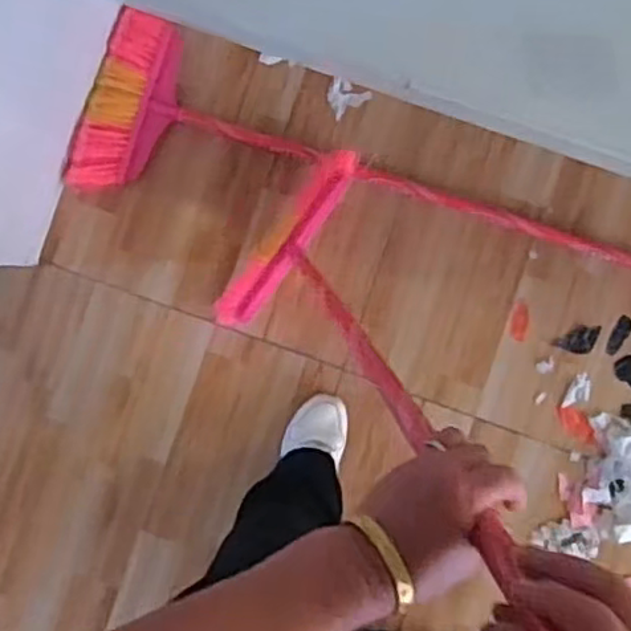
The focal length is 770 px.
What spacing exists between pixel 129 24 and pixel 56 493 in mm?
753

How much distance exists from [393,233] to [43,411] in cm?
62.2

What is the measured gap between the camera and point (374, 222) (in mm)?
1196

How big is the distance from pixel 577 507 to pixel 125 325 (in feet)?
2.47

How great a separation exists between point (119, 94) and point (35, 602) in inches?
31.51

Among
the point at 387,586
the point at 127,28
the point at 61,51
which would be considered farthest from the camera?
the point at 127,28

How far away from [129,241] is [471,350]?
57.0 centimetres

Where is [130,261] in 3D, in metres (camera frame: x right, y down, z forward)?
(-0.297, -0.089, 1.227)

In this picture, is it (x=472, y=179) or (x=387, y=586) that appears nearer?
(x=387, y=586)

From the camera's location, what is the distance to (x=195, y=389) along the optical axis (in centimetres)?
122.9

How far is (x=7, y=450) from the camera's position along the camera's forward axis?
1229 millimetres

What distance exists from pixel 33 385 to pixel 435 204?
69.5 cm

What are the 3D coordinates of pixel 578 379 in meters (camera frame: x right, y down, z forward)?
(0.407, 0.096, 1.213)

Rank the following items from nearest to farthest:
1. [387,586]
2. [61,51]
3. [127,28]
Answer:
[387,586], [61,51], [127,28]

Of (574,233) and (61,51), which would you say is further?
(574,233)

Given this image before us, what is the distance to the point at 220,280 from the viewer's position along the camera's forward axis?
3.979ft

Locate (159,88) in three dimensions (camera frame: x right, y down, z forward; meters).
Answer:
(-0.251, -0.368, 1.207)

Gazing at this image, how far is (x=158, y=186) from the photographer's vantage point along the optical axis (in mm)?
1220

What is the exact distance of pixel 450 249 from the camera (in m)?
1.21

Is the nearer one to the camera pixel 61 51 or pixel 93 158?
pixel 61 51

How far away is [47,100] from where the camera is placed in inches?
41.95

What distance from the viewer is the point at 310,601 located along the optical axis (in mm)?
452

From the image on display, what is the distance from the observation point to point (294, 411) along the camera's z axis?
3.996 ft
